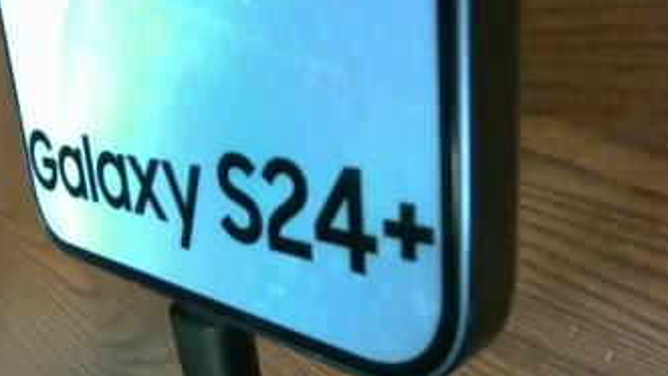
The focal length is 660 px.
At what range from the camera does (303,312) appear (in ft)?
0.196

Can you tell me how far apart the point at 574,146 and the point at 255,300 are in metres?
0.191

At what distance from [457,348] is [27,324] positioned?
0.504m

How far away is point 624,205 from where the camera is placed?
0.218 m

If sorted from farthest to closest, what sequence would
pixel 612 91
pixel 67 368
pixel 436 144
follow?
1. pixel 67 368
2. pixel 612 91
3. pixel 436 144

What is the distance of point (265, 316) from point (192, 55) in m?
0.026

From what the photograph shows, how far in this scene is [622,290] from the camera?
21.3 cm

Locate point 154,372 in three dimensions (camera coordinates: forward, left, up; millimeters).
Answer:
(362, 103, -106)

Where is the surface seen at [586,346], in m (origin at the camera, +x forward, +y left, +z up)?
(0.216, -0.079, -0.051)

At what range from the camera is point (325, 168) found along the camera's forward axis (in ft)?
0.178

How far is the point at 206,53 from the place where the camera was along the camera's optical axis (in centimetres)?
6.1

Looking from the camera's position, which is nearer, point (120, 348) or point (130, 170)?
point (130, 170)

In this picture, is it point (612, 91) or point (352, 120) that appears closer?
point (352, 120)

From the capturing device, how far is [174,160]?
0.222 ft

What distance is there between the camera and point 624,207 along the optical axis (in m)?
0.217

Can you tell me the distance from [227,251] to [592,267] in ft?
0.594

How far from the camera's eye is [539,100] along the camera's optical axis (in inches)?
9.59

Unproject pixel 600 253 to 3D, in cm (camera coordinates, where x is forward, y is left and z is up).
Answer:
(21.9, -8.4, -2.1)

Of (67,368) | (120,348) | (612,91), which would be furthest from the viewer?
(67,368)

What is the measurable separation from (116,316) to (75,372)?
0.203ft

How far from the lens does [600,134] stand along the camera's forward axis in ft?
0.747

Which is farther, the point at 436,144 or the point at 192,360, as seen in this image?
the point at 192,360

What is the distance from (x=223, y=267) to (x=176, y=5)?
2.6cm
